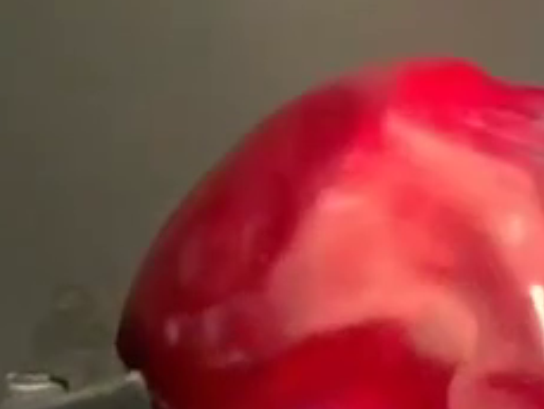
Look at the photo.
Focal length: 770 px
Question: Report the depth value at pixel (540, 77). Answer in inches.
Answer: 10.0 inches.

Question: From the camera, how far is the dark red apple at (390, 350) (inches)?
Answer: 3.2 inches.

Question: what depth is pixel (241, 243) at
Answer in inches.
Answer: 3.6 inches.

Question: Is pixel (310, 307) less than 2 inches from the camera?
Answer: No.

